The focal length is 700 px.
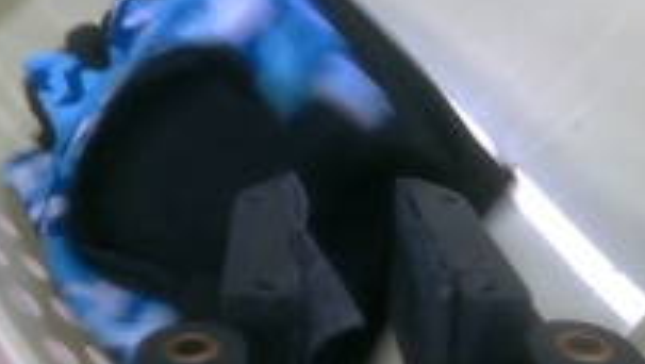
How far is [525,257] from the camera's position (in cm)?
16.0

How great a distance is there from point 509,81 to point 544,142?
0.059 ft

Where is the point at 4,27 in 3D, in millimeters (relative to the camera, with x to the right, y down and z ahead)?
(-101, -49, 214)

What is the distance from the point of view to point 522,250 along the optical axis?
16.1 cm

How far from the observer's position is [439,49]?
0.593 ft

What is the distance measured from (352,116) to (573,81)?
0.189 ft

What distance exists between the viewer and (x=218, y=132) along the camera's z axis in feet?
0.522

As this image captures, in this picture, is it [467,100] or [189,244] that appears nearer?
[189,244]

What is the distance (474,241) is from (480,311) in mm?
13

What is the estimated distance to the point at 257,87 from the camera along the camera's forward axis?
0.522ft

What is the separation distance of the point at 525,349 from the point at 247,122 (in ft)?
0.326

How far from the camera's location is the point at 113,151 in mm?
160

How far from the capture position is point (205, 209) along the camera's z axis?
0.504 feet

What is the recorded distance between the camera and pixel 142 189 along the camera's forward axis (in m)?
0.158

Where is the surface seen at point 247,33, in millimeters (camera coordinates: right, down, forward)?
(-18, -35, 162)

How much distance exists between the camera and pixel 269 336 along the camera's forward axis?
0.245ft

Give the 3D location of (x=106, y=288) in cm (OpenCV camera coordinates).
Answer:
(-4.7, 2.3, 14.7)

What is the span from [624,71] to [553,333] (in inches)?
4.52
